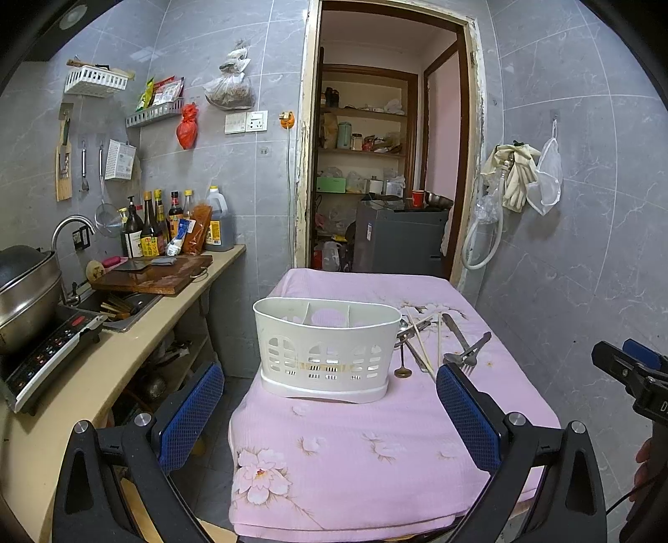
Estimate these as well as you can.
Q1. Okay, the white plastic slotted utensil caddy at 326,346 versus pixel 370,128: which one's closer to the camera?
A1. white plastic slotted utensil caddy at 326,346

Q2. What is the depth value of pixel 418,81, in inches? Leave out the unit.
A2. 61.5

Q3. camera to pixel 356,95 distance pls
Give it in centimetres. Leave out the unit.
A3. 178.4

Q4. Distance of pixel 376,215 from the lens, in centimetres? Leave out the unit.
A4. 131.8

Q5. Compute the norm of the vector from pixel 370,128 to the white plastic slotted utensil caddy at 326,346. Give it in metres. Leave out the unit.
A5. 2.252

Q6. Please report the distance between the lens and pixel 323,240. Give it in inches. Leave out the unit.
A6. 82.1

